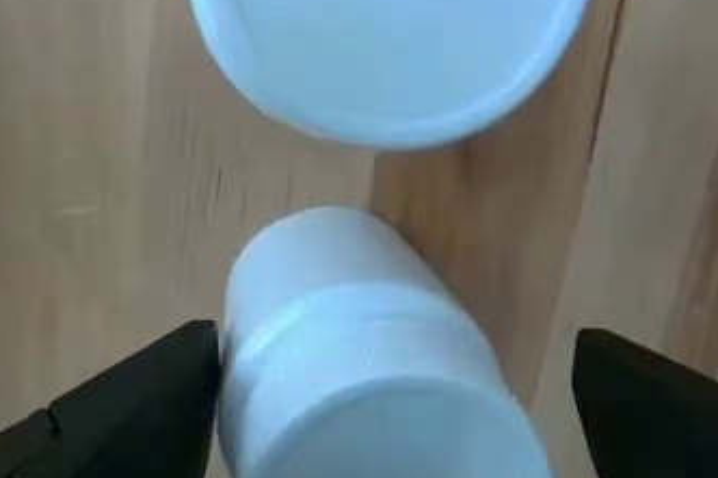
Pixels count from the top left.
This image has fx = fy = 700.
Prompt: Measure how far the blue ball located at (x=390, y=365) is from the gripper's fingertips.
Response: Can't see any blue ball

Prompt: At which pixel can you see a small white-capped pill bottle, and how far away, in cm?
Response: (x=383, y=431), 7.2 centimetres

